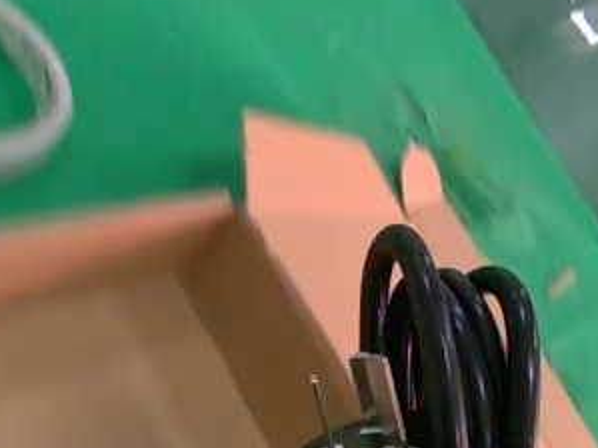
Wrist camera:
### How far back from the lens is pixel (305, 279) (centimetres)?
33.2

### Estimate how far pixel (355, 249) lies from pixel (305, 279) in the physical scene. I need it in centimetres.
6.3

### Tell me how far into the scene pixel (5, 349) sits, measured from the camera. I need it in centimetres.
28.7

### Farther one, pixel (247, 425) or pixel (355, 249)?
pixel (355, 249)

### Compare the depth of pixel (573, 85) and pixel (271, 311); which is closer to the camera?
pixel (271, 311)

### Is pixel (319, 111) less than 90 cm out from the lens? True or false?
true

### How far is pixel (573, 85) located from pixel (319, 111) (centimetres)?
255.5

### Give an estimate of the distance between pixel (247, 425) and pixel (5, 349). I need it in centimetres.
9.9

